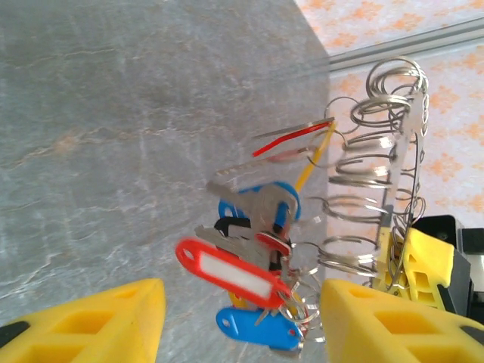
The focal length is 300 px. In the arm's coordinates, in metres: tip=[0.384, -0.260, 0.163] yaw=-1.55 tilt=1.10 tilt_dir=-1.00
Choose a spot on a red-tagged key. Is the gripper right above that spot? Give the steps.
Red-tagged key: at (240, 277)
Spot straight below the gripper: (24, 249)
Error right in the picture ≈ 0.024 m
Error up in the picture ≈ -0.003 m
Picture right, in the arm's axes = (cos(yaw), sin(yaw)) = (cos(-1.55), sin(-1.55)) = (0.021, -1.000)
Picture up, in the arm's axes = (-sin(yaw), cos(yaw)) = (1.000, 0.021)
Move = error right × picture right + error up × picture up = 0.024 × (0.021, -1.000) + (-0.003) × (1.000, 0.021) = (-0.002, -0.024) m
Target = tip + move = (0.384, -0.260) + (-0.002, -0.024) = (0.382, -0.284) m
Distance to move = √((-0.002)² + (-0.024)²) = 0.024 m
Lined up (within 0.02 m)? 0.024 ≥ 0.02, so no
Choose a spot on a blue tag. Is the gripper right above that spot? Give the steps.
Blue tag: at (277, 333)
Spot straight below the gripper: (24, 249)
Error right in the picture ≈ 0.062 m
Error up in the picture ≈ -0.042 m
Picture right, in the arm's axes = (cos(yaw), sin(yaw)) = (cos(-1.55), sin(-1.55)) = (0.021, -1.000)
Picture up, in the arm's axes = (-sin(yaw), cos(yaw)) = (1.000, 0.021)
Move = error right × picture right + error up × picture up = 0.062 × (0.021, -1.000) + (-0.042) × (1.000, 0.021) = (-0.041, -0.063) m
Target = tip + move = (0.384, -0.260) + (-0.041, -0.063) = (0.343, -0.323) m
Distance to move = √((-0.041)² + (-0.063)²) = 0.075 m
Lined up (within 0.02 m)? 0.075 ≥ 0.02, so no
